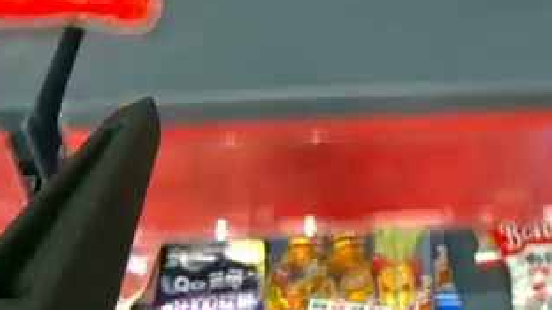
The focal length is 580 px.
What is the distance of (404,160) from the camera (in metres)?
0.169

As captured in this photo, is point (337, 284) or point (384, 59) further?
point (337, 284)

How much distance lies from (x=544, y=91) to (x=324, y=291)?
1.208ft

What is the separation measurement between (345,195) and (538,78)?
6.7 cm

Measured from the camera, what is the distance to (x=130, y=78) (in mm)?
182

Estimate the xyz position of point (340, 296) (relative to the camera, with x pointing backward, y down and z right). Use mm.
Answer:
(-497, 121, 55)

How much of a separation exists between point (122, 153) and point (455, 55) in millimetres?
108

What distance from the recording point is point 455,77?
168 mm

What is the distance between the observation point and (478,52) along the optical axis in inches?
6.86

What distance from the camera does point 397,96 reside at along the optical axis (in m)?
0.165

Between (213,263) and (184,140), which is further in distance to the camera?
(213,263)

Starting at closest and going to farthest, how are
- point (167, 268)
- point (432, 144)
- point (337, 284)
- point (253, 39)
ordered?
point (432, 144) < point (253, 39) < point (337, 284) < point (167, 268)

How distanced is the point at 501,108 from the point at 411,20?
0.145 feet

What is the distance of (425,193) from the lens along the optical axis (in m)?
0.173

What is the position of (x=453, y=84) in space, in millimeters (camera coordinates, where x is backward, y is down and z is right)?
(-166, -21, 52)

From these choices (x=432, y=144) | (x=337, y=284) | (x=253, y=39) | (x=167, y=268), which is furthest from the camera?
(x=167, y=268)

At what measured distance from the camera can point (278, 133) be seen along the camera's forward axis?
0.169 meters

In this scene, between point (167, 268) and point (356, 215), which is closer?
point (356, 215)

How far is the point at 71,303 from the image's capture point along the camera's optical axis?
8.8 cm

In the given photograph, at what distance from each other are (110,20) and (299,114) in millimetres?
75

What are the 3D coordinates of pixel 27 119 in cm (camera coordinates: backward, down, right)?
(-18.0, -1.0, -7.2)

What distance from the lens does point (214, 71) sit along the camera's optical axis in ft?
0.590

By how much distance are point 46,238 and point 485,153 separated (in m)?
0.121
